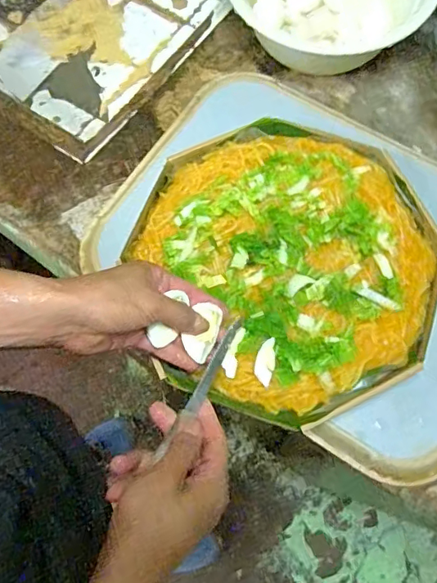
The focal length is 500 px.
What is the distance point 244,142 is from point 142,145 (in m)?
0.14

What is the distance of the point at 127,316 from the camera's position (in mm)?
380

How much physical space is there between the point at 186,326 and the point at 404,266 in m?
0.23

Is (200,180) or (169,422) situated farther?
(200,180)

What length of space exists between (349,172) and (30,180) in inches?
14.87

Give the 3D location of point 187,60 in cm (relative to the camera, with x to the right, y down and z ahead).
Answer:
(-4.1, -31.1, 64.8)

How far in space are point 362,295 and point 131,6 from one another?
25.79 inches

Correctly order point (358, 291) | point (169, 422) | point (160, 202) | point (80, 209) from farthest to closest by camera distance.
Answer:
point (80, 209)
point (160, 202)
point (358, 291)
point (169, 422)

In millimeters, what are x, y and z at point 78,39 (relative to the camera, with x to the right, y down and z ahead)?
(-229, -417, 800)

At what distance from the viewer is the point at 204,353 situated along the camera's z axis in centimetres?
44.3

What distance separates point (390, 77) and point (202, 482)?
1.791 feet

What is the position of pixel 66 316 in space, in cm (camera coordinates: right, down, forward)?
(-10.9, 1.6, 36.2)

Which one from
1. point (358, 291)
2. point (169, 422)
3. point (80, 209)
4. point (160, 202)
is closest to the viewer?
point (169, 422)

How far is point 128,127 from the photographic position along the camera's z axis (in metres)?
0.62

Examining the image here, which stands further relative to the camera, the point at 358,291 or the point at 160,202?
the point at 160,202

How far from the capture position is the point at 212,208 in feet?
1.70

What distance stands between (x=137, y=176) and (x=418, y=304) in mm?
341

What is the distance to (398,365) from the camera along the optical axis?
0.48 metres

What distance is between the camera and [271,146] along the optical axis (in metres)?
0.54

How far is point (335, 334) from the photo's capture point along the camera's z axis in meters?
0.47

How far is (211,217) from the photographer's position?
514 millimetres

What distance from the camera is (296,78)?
64.1 cm
